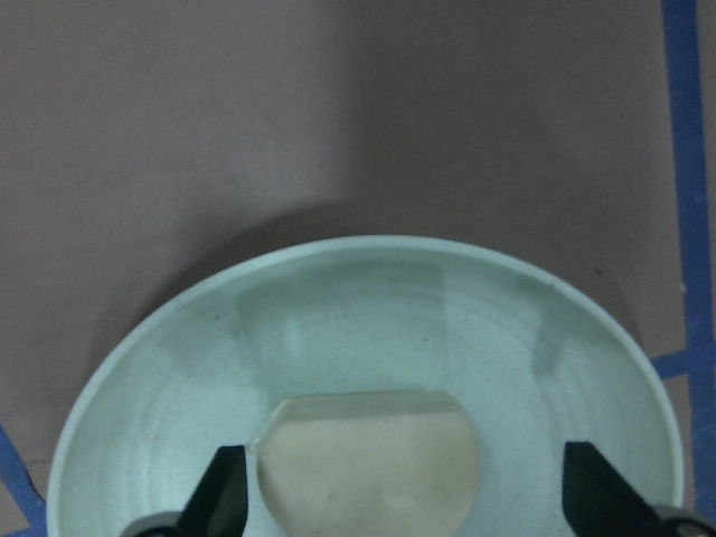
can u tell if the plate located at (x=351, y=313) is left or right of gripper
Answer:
left
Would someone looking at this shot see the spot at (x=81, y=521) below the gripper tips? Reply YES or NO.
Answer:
YES
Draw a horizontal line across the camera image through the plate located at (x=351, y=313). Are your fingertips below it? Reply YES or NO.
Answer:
YES
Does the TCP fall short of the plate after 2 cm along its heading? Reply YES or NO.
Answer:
NO
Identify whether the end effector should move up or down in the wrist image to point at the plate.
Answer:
up
